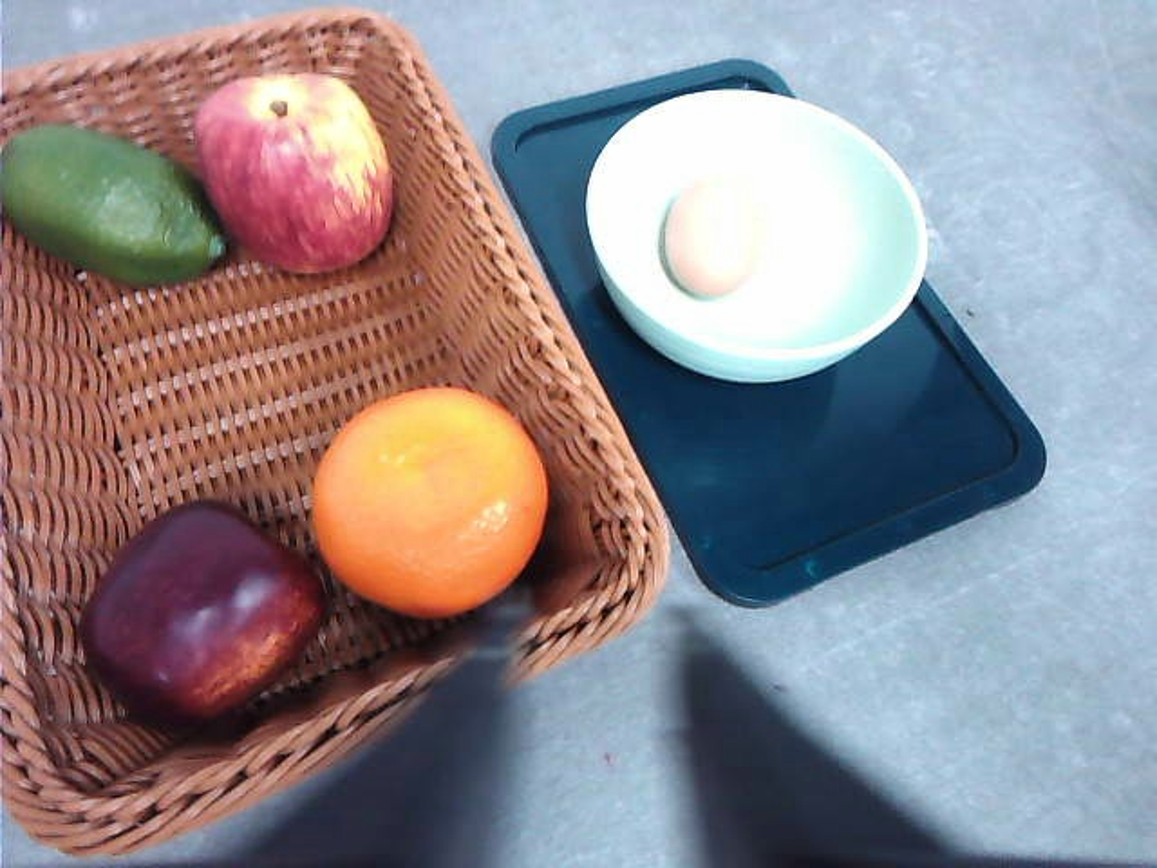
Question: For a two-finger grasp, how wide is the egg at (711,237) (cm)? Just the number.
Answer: 4.6

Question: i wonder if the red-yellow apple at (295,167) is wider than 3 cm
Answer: yep

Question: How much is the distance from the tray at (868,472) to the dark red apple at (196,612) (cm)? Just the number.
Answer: 25.4

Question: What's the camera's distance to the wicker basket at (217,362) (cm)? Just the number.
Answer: 33.3

